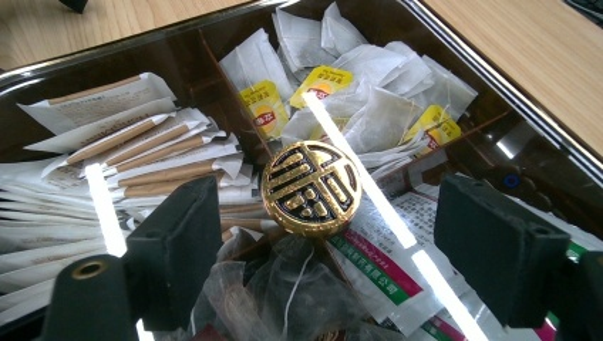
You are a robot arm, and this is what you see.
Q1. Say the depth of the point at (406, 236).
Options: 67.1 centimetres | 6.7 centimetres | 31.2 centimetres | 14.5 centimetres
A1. 14.5 centimetres

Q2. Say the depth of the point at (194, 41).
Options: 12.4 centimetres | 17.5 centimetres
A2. 17.5 centimetres

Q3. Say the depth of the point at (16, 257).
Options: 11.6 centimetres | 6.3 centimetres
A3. 11.6 centimetres

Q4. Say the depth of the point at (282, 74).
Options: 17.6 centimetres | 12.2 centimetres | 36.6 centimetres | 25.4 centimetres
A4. 17.6 centimetres

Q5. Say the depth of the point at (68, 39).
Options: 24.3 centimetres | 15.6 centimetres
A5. 24.3 centimetres

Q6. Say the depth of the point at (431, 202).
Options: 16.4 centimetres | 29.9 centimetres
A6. 16.4 centimetres

